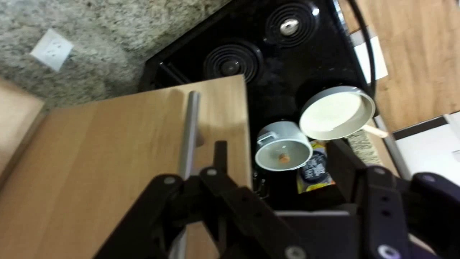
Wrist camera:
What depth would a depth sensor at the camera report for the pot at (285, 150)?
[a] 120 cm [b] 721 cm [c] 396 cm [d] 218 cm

[a] 120 cm

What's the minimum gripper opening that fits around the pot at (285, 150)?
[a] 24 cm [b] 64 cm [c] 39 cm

[a] 24 cm

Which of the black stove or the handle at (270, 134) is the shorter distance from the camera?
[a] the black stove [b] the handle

[a] the black stove

